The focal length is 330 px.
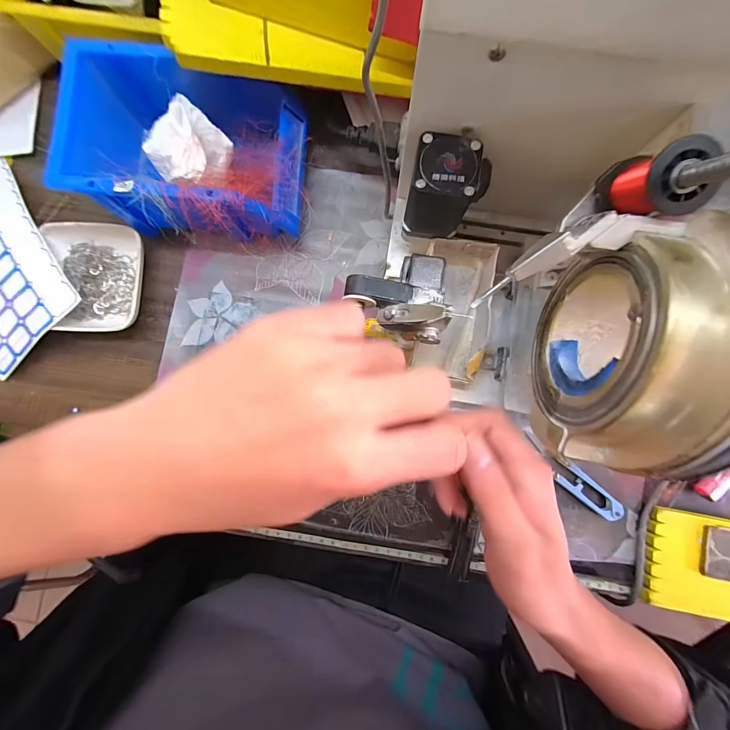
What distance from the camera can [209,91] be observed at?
28.3 cm

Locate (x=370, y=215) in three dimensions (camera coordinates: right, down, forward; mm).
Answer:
(5, -146, 327)

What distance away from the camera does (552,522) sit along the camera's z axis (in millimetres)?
174

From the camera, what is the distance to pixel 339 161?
332mm

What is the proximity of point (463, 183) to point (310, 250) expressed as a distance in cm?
16.1

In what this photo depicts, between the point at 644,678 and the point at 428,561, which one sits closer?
the point at 644,678

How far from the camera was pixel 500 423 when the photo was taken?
185 mm

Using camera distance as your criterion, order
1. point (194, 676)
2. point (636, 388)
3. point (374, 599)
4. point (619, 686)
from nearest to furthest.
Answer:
point (636, 388), point (619, 686), point (194, 676), point (374, 599)

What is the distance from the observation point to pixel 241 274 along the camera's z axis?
1.057ft

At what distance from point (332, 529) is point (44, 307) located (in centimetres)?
32.2

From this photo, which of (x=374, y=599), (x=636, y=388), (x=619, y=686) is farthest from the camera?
(x=374, y=599)

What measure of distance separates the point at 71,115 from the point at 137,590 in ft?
1.241

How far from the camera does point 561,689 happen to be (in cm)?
22.4

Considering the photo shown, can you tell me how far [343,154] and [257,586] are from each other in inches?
18.31

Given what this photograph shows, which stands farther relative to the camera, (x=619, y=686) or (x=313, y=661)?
(x=313, y=661)

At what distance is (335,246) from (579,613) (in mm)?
325

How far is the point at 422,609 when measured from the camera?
39.5 centimetres

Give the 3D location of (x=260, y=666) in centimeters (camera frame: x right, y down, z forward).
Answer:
(-9.1, 26.3, 29.2)

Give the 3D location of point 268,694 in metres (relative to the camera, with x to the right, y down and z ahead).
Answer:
(-0.079, 0.270, 0.273)

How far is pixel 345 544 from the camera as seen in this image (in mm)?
300

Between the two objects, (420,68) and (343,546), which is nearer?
(420,68)

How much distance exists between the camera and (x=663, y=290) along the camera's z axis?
0.123m

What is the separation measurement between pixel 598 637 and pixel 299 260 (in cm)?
34.8
